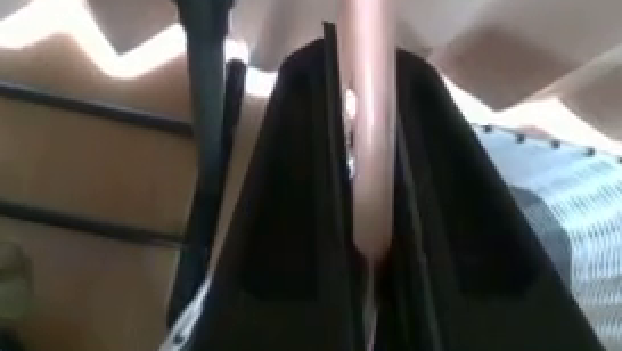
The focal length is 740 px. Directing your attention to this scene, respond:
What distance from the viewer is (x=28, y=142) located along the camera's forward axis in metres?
1.028

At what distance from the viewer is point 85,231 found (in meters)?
1.026

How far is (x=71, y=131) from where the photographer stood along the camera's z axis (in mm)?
1033

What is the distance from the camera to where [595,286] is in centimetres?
77.7

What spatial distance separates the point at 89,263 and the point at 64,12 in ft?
1.163

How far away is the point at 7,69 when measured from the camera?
3.377 ft

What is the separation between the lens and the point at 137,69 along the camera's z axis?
105.1 cm

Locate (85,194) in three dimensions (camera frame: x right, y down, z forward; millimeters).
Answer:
(-309, 26, 1028)

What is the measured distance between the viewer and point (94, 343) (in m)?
1.018

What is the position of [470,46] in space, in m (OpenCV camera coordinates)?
(0.185, -0.149, 0.856)

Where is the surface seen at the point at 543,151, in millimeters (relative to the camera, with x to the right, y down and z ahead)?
(220, -23, 707)

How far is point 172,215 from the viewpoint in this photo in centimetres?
104.1

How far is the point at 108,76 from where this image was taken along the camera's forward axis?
1045 mm

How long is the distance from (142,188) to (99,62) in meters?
0.189
